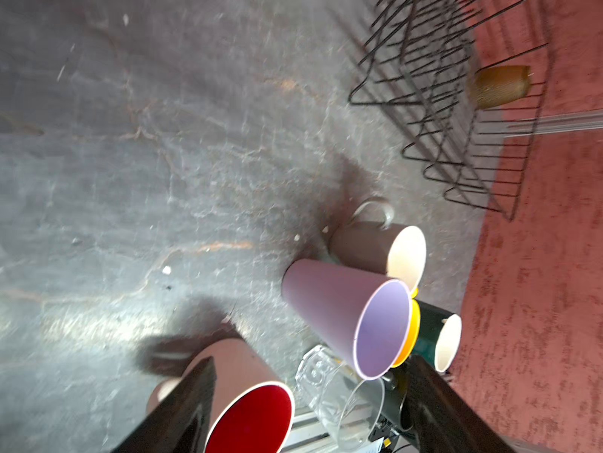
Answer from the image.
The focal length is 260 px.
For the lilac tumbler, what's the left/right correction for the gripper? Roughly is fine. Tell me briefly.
Should be 37 mm to the right.
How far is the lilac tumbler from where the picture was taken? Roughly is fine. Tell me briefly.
I'd say 215 mm.
